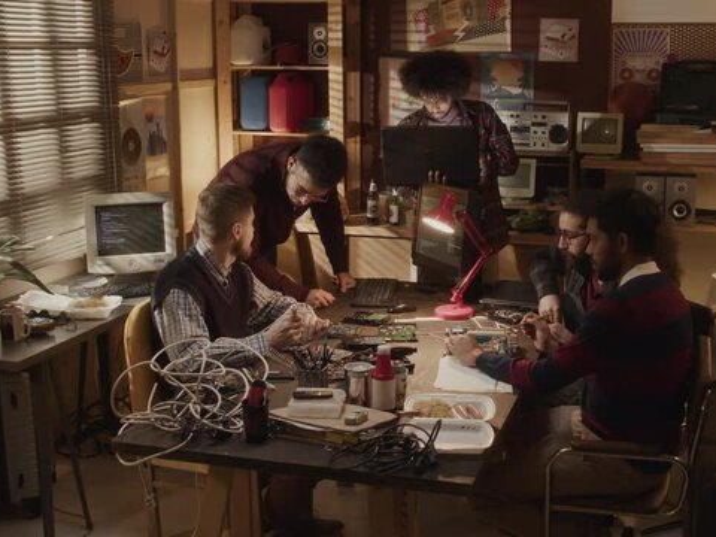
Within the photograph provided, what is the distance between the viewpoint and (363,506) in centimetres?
390

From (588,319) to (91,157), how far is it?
2805mm

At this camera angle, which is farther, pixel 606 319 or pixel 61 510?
pixel 61 510

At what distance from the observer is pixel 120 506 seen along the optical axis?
402 cm

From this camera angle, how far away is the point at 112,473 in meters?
4.32

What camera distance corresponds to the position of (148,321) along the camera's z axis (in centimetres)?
318

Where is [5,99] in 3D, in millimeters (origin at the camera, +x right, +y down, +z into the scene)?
(-1405, -675, 4233)

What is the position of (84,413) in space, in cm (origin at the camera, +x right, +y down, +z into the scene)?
(-122, 65, 471)

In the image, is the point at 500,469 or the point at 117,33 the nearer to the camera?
the point at 500,469

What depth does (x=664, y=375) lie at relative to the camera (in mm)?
2754

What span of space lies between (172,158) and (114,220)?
954mm

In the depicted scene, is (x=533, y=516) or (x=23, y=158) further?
(x=23, y=158)

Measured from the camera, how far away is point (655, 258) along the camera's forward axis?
2906 mm

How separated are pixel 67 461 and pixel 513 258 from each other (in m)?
2.36

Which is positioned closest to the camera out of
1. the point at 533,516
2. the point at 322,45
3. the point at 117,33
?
the point at 533,516

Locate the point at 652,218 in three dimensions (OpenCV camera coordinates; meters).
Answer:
(0.82, -0.14, 2.87)

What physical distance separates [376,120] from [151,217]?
6.16 feet

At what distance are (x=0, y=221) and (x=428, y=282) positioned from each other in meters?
1.73

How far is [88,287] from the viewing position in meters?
4.30

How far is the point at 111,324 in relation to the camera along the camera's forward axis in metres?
3.92

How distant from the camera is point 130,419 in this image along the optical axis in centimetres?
268

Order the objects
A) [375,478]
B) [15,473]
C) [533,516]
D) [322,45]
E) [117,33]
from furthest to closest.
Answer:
[322,45], [117,33], [15,473], [533,516], [375,478]

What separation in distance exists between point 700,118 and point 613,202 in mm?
2568
